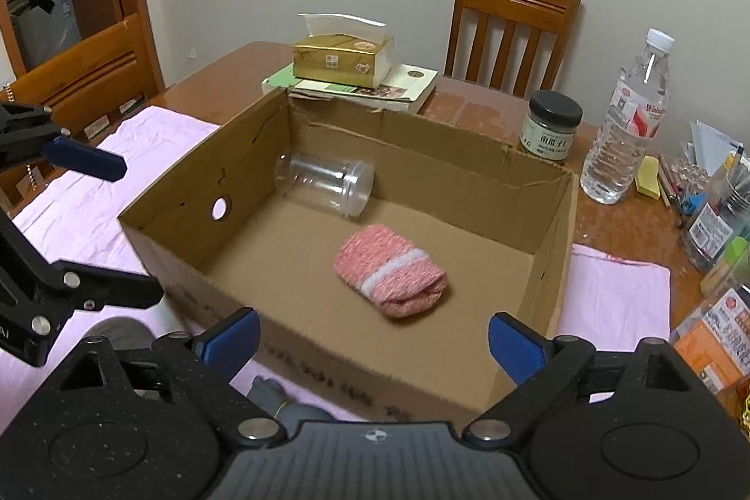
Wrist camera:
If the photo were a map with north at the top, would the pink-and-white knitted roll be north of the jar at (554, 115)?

no

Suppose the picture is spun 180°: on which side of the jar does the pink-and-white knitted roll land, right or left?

right

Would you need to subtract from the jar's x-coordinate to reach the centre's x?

yes

